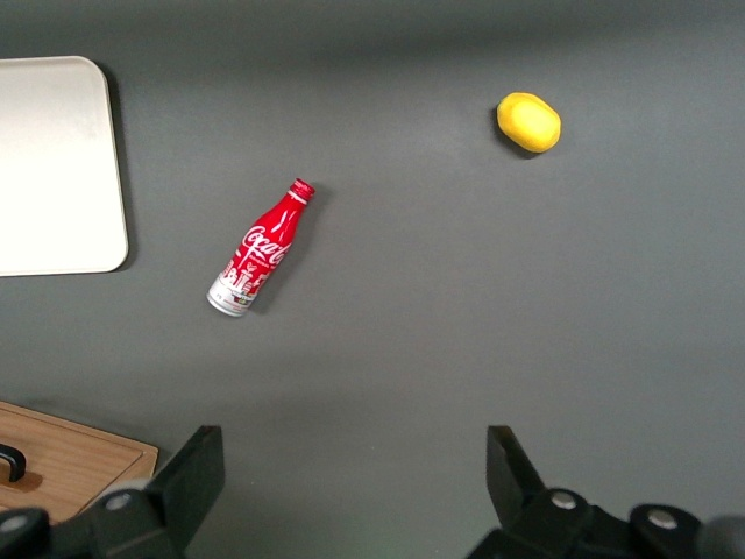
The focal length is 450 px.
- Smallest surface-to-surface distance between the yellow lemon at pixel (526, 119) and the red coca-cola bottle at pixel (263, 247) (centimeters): 23.4 centimetres
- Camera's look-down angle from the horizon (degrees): 82°
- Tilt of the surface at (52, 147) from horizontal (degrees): 0°
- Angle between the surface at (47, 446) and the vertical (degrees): 0°
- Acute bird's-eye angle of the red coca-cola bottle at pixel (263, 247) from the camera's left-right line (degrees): 53°
